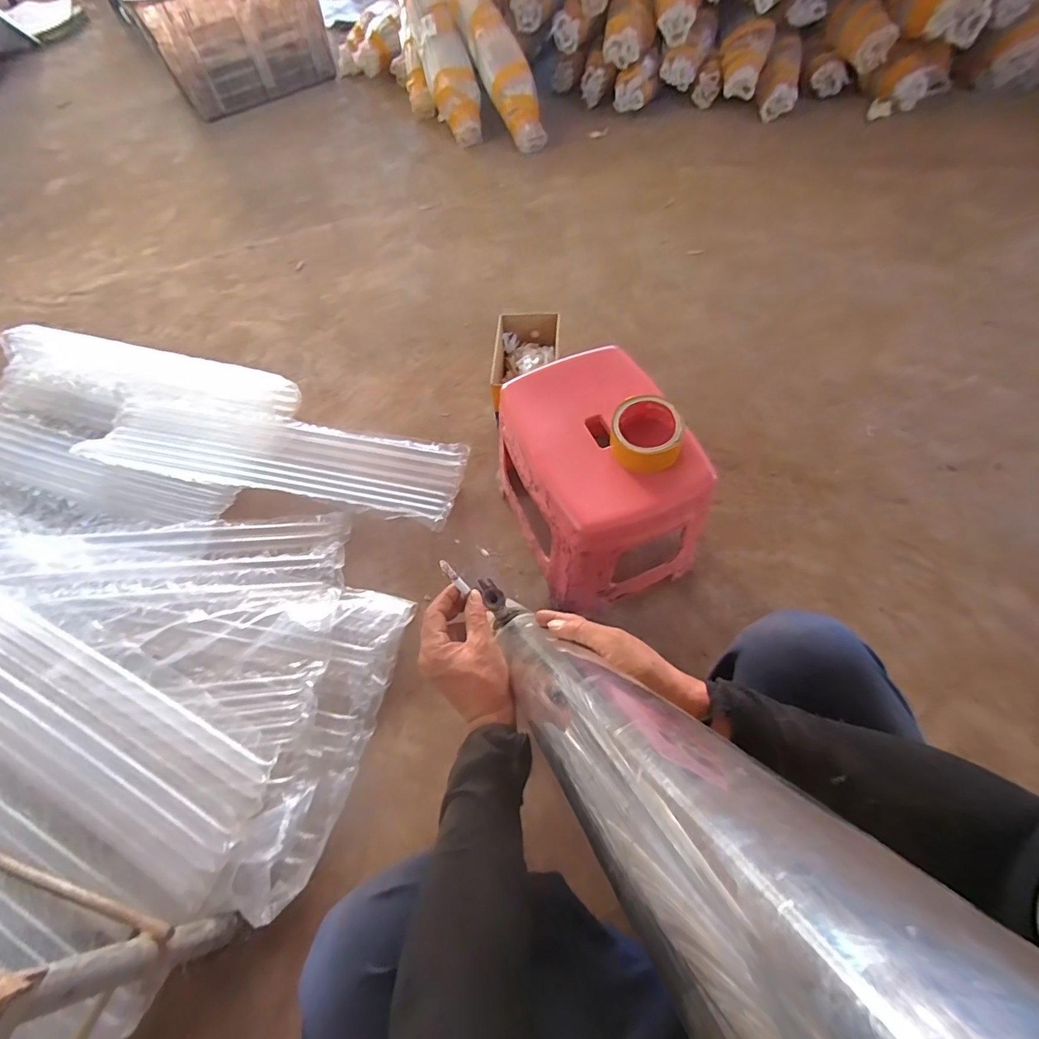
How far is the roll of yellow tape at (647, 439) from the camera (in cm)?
61.8
